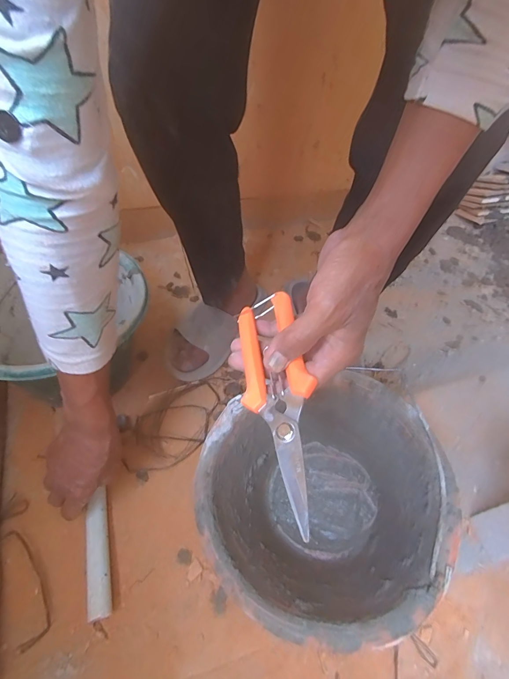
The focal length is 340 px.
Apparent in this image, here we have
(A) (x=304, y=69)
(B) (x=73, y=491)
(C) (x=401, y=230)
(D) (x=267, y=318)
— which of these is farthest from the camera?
(A) (x=304, y=69)

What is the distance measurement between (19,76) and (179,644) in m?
0.53

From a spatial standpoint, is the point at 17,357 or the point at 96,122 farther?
the point at 17,357

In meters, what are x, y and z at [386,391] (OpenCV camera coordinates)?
(0.144, 0.057, 0.371)

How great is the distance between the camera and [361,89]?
0.68 metres

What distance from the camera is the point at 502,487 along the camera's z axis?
52.7 centimetres

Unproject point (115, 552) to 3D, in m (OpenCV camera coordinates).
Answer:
(-0.181, 0.278, 0.443)

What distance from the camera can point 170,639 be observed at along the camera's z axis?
39.6cm

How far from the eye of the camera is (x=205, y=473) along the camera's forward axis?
0.37 m

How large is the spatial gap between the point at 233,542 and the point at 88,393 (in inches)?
8.42

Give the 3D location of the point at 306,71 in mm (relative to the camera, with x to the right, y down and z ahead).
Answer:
(100, -519, 656)

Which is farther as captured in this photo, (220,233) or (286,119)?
(286,119)

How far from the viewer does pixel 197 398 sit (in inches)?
23.45

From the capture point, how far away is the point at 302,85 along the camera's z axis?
2.215ft

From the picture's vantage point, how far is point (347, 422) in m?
0.45

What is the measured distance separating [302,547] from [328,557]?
0.04m

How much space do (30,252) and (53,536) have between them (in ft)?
1.31

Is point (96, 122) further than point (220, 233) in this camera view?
No

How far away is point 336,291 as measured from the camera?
0.773 ft

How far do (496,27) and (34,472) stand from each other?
664mm

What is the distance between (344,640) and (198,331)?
1.505 feet

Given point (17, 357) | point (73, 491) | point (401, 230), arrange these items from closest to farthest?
point (401, 230) → point (73, 491) → point (17, 357)

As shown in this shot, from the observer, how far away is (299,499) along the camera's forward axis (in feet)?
0.71
